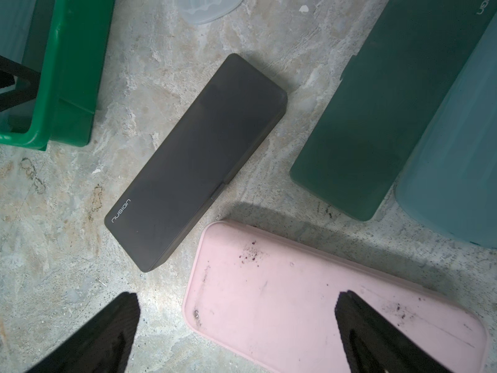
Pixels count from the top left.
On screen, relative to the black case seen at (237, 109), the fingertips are lower.
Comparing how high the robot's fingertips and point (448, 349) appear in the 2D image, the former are higher.
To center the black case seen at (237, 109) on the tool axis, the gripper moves 0 cm to the right and 6 cm up.
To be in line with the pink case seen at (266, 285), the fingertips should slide 3 cm to the right.
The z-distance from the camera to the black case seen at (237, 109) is 19 cm.
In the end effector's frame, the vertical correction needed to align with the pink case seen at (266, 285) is 5 cm down.
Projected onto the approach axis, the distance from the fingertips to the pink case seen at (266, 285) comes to 5 cm.
